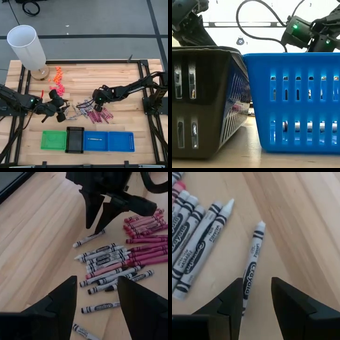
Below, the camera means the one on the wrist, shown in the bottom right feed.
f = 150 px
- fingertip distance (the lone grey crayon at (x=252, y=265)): 1.6 centimeters
